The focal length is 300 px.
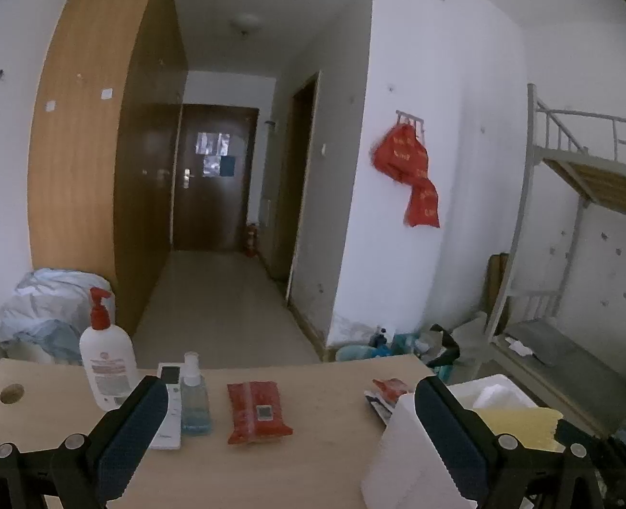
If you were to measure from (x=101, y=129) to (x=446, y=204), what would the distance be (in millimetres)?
2067

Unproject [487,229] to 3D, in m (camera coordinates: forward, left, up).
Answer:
(2.002, -1.355, 0.229)

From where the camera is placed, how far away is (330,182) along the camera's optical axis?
1860 millimetres

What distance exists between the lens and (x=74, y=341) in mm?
910

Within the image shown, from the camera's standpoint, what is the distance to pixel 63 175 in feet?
3.633

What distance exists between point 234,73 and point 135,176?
102.72 inches

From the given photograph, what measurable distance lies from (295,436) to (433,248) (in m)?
1.734

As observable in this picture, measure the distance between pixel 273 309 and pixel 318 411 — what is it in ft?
6.806

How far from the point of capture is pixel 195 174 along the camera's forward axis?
11.750ft

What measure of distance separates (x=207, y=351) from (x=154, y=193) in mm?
1535

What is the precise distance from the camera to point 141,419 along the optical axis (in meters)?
0.073

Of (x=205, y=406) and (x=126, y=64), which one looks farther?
(x=126, y=64)

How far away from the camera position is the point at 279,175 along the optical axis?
10.149 feet

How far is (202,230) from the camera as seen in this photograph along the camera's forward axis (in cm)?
380.3

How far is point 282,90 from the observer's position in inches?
125.12

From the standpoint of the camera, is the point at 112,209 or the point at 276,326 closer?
the point at 112,209

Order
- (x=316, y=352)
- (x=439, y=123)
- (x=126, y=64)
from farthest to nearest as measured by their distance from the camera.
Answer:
1. (x=316, y=352)
2. (x=439, y=123)
3. (x=126, y=64)

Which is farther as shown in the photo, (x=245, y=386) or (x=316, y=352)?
(x=316, y=352)

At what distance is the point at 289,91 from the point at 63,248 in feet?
8.840

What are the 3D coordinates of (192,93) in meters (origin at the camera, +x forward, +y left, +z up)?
(3.272, 1.520, 2.195)

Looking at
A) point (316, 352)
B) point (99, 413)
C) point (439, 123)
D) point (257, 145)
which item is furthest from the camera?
point (257, 145)

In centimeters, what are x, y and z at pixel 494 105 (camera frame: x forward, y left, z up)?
(173.5, -139.0, 117.5)

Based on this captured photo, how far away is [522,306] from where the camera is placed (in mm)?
1873
